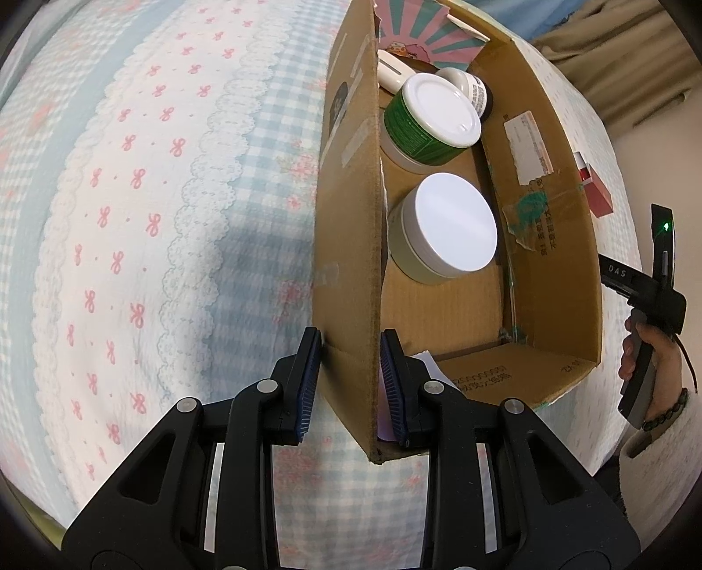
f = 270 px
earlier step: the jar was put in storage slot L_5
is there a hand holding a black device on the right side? yes, there is
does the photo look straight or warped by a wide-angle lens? warped, like a fisheye view
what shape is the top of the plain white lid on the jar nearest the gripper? round
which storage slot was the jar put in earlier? L_5
What's the range from the camera to the soft bedspread at (153, 219)? Use a full sentence. From where the picture was taken, the soft bedspread at (153, 219) is about 150 millimetres away.
the spot at (338, 493) further than 98 millimetres from cam
(yes/no) yes
Estimate the camera's range to the spot at (148, 185). Use a full sentence. The depth at the spot at (148, 185) is 152 millimetres.
